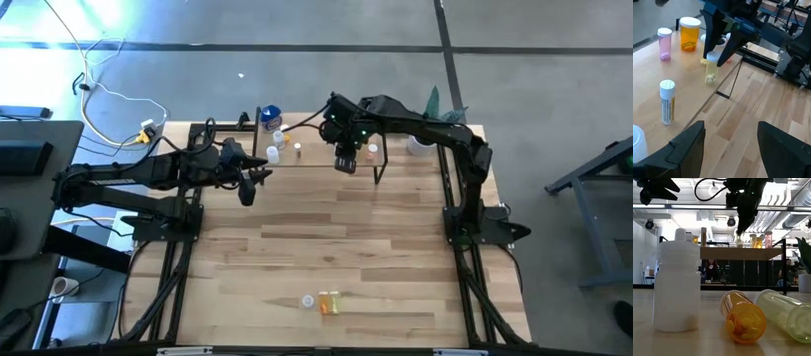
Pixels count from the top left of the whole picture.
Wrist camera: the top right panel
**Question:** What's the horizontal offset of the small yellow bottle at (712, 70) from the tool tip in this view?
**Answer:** left 2 cm

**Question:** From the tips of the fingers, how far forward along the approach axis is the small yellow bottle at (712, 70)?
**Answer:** 27 cm

